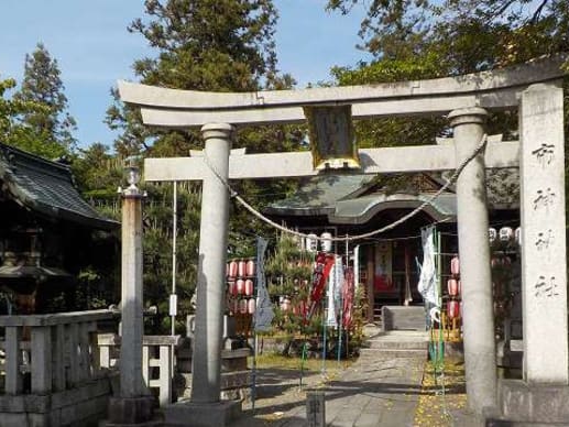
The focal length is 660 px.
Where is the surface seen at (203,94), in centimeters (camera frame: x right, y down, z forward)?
(-118, -172, 955)

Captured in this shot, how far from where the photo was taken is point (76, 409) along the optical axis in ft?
28.2

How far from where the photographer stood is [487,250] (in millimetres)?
8739

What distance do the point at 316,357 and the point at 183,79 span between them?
13.2m

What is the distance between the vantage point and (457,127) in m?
9.01

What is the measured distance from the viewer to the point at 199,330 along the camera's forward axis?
30.1 ft

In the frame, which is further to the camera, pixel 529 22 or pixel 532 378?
pixel 529 22

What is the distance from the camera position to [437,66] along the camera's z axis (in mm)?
11442

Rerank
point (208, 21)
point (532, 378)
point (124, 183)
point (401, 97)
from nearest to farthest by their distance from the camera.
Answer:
1. point (532, 378)
2. point (401, 97)
3. point (124, 183)
4. point (208, 21)

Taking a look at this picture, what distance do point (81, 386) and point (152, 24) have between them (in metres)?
23.5

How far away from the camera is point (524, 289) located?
24.8 ft

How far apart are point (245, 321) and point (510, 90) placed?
9.45m

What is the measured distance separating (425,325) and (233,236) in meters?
7.47

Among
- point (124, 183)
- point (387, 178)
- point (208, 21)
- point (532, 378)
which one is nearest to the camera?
point (532, 378)

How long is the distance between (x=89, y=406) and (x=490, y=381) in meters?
5.33

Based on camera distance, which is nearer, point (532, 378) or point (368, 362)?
point (532, 378)

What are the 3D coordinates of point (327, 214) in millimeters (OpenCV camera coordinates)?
(1480, 19, 22886)

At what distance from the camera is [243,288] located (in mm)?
17126

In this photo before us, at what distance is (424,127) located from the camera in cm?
1276

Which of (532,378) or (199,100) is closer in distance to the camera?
(532,378)

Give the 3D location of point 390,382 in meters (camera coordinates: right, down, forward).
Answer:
(2.24, 3.58, 14.05)

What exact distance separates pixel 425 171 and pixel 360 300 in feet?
39.9

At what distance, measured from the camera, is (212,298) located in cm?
920
